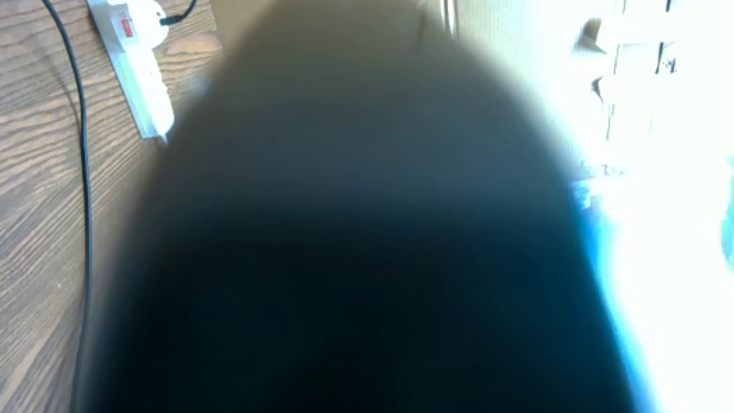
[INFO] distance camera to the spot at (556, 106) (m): 0.95
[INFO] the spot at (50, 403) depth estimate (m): 0.34
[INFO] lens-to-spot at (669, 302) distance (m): 1.19
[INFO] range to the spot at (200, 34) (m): 0.77
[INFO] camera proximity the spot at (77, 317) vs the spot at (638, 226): spot at (77, 317)
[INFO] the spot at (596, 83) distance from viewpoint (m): 0.93
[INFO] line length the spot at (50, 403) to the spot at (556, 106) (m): 0.95
